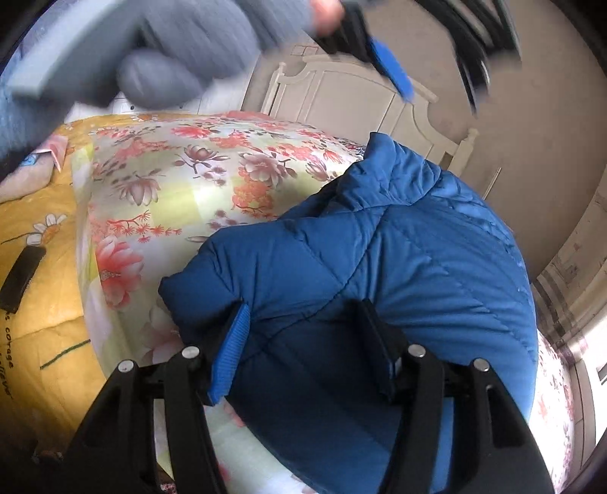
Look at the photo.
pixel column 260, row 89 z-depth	1.72 meters
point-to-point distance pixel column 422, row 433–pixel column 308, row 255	0.11 meters
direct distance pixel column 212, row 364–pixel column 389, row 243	0.13 meters
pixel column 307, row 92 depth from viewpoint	1.42 meters
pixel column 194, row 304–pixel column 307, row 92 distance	1.75 meters
